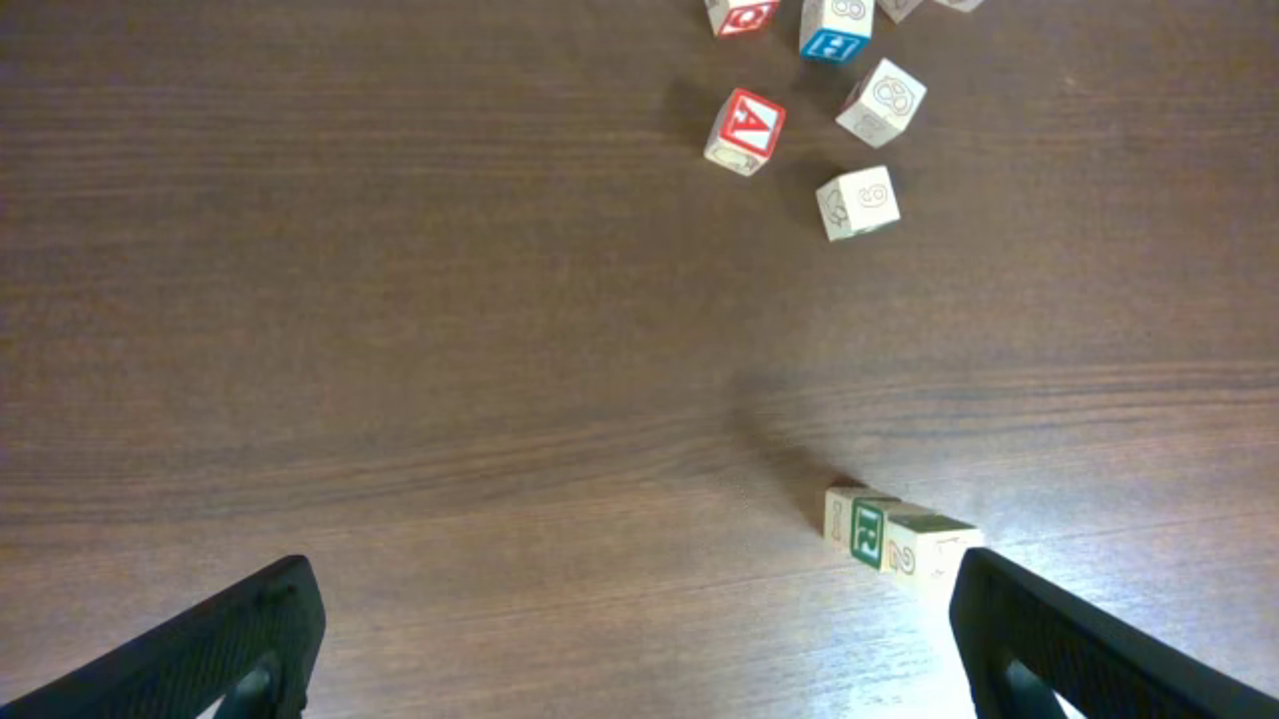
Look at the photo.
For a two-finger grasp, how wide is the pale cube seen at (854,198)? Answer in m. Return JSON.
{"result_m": 0.038}
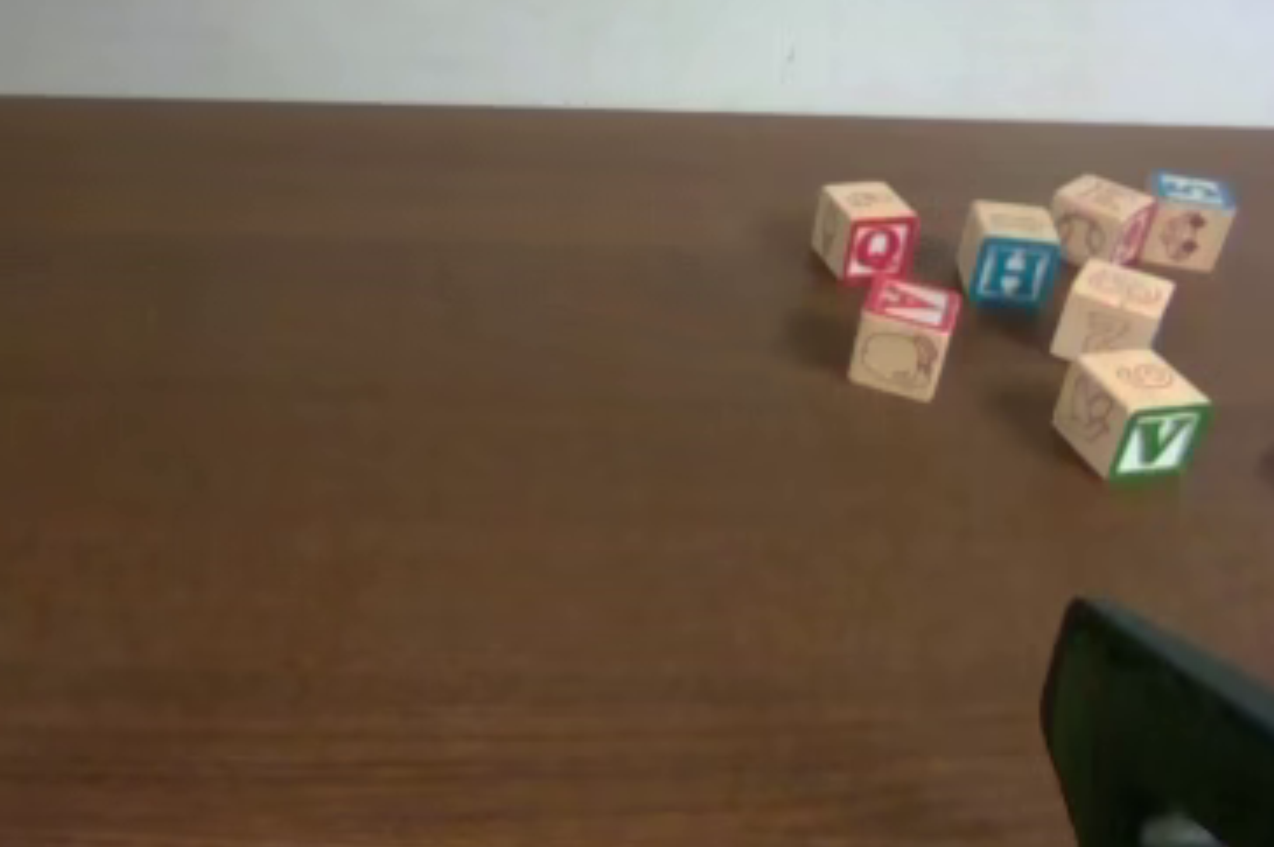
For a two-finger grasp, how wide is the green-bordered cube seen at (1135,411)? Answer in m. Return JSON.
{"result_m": 0.048}
